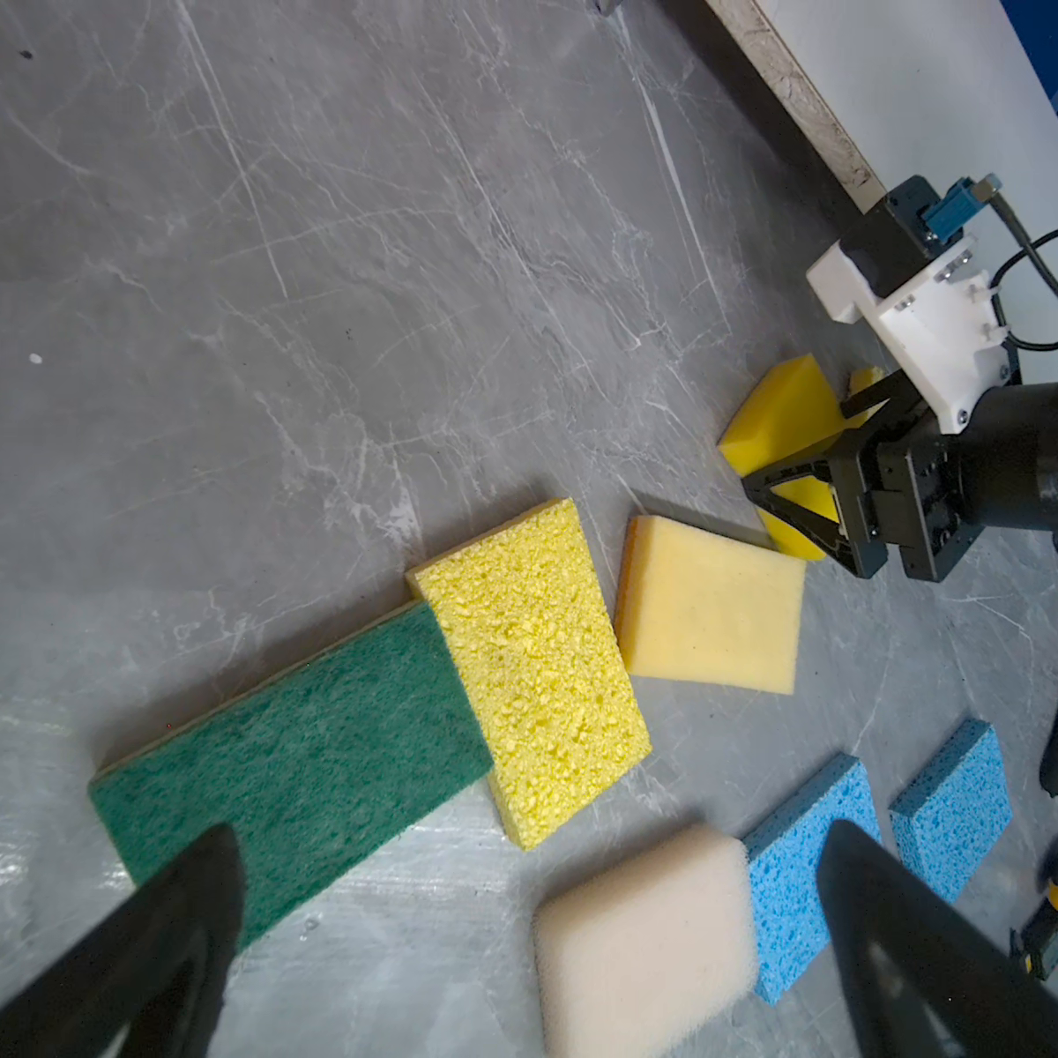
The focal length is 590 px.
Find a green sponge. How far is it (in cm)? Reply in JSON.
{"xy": [321, 762], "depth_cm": 20.1}
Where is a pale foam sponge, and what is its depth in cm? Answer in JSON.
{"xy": [644, 942], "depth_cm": 26.2}
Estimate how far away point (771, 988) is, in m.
0.313
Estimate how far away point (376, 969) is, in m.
0.227
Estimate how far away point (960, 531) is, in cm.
26.0
